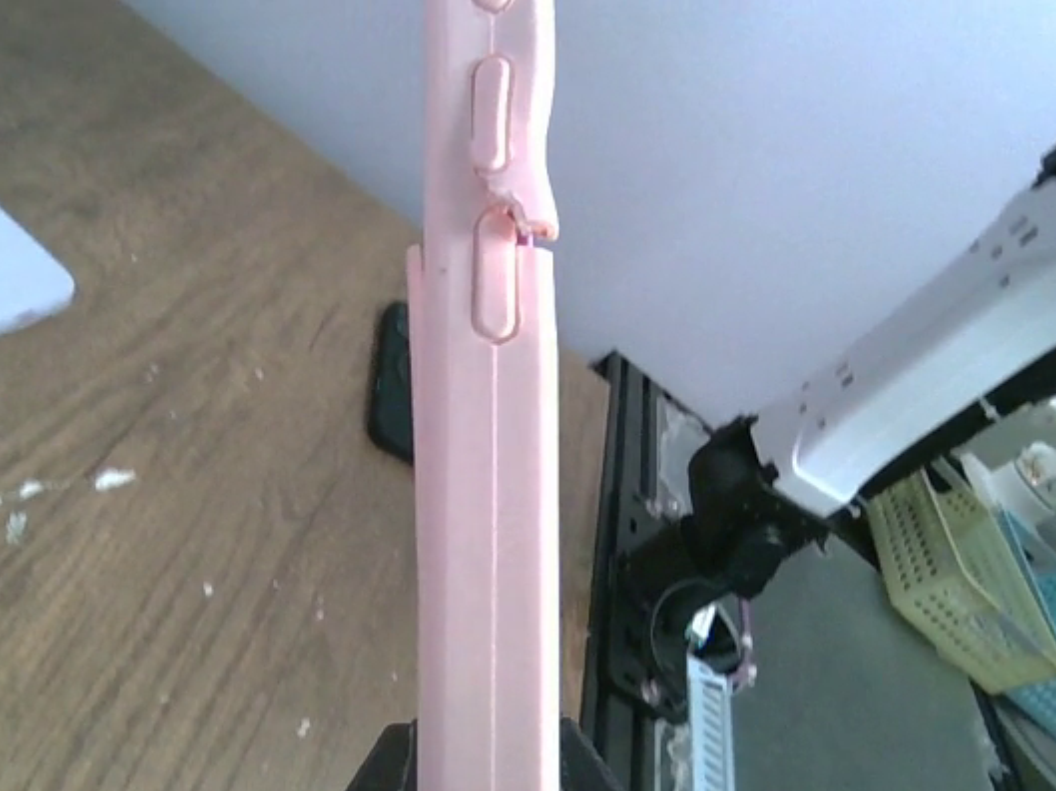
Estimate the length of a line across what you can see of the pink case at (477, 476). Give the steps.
Actual span ≈ 1.3 cm
Edge pixels: (416, 477), (557, 476)
Span in pixels = √((557 - 416)² + (477 - 476)²) = 141 px
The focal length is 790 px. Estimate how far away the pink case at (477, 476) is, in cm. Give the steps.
Depth = focal length · actual span / span in pixels = 790 · 1.3 / 141 = 7.3 cm
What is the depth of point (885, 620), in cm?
82.7
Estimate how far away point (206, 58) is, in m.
0.687
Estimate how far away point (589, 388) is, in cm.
72.3
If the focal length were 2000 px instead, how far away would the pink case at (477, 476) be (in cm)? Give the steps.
Depth = focal length · actual span / span in pixels = 2000 · 1.3 / 141 = 18.4 cm
